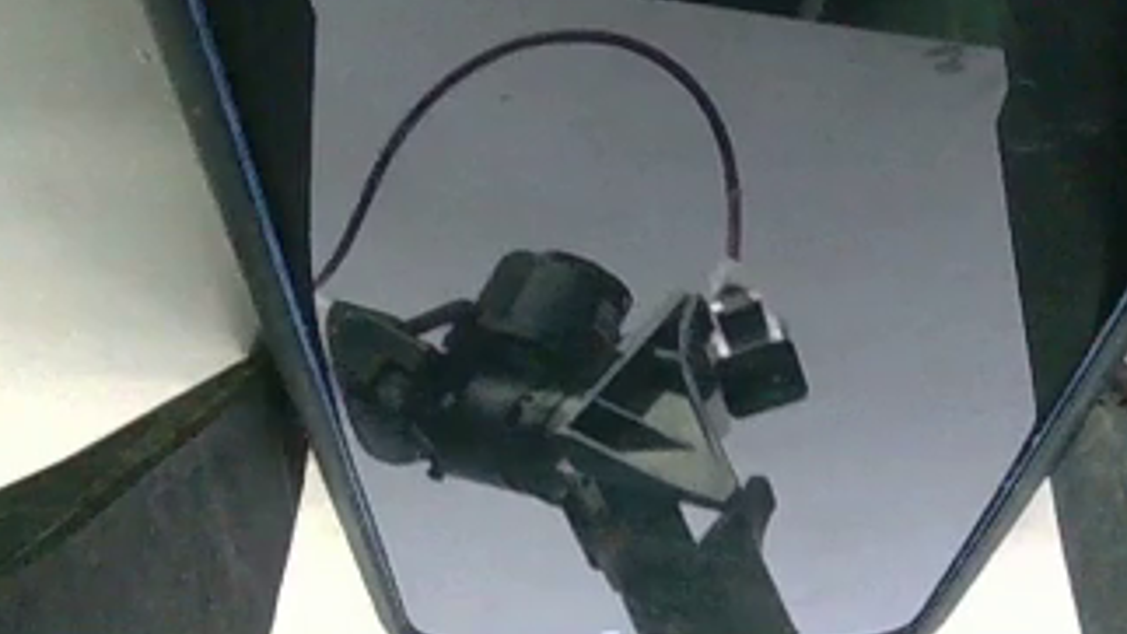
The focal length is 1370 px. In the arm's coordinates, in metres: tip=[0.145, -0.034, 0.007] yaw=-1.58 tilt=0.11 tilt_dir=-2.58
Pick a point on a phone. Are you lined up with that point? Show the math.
Phone: at (754, 78)
Going straight down, the gripper lands at: (667, 381)
Error right in the picture ~ 0.006 m
Error up in the picture ~ 0.062 m
Picture right, in the arm's axes = (cos(yaw), sin(yaw)) = (cos(-1.58), sin(-1.58)) = (-0.009, -1.000)
Picture up, in the arm's axes = (-sin(yaw), cos(yaw)) = (1.000, -0.009)
Move = error right * picture right + error up * picture up = 0.006 * (-0.009, -1.000) + 0.062 * (1.000, -0.009) = (0.062, -0.007) m
Target = tip + move = (0.145, -0.034) + (0.062, -0.007) = (0.207, -0.041) m
Distance to move = sqrt(0.062**2 + (-0.007)**2) = 0.062 m
Lined up (within 0.02 m)? 0.062 >= 0.02, so no
